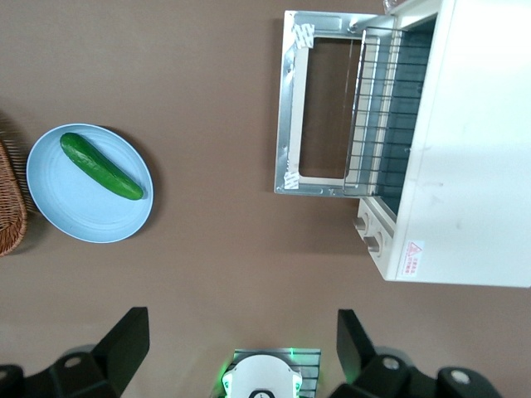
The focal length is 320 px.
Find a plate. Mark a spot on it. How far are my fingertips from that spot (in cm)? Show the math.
Where the fingertips would meet: at (249, 309), depth ≈ 15.5 cm
Plate: at (81, 207), depth ≈ 60.6 cm
Forward = object depth - fingertip depth = 60.6 - 15.5 = 45.1 cm
Right of the fingertips ≈ -34.8 cm
Down from the fingertips ≈ -3.8 cm
Distance = √(forward² + right² + down²) = √(45.1² + (-34.8)² + (-3.8)²) = 57.1 cm
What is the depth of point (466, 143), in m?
0.36
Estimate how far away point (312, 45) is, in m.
0.49
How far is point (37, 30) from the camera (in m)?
0.51
